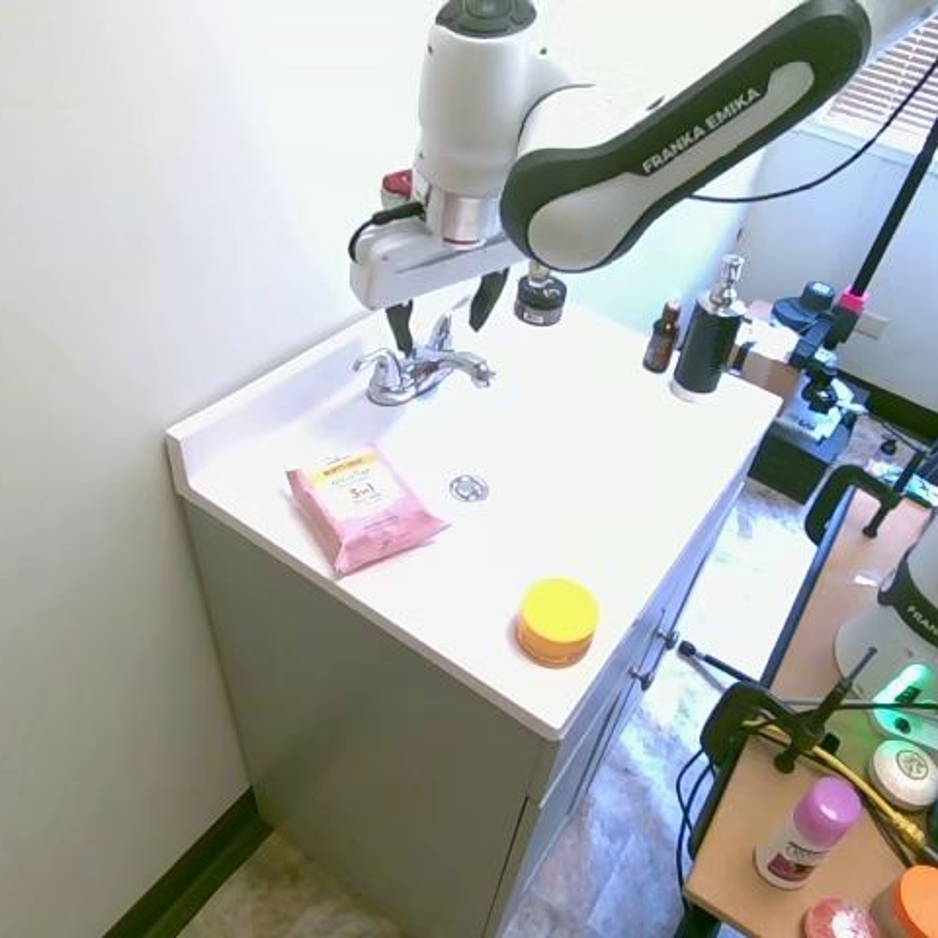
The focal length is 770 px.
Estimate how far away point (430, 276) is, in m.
0.716
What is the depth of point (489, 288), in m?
0.795
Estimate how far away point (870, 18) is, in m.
0.457
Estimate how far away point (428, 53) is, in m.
0.563
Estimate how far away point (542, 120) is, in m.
0.568
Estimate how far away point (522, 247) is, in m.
0.564
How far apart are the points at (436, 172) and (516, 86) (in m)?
0.097
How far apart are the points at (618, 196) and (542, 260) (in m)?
0.073
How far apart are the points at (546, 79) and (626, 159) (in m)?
0.113
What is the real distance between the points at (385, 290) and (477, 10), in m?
0.239
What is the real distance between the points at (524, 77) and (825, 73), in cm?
20.7
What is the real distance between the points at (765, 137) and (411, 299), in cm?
36.1
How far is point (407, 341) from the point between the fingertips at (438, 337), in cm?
5.5
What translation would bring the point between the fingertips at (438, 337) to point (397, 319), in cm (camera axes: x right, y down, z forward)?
-3.2, -0.4, -7.7
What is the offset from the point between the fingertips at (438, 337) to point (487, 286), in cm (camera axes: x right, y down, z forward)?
5.5, -4.4, -4.6
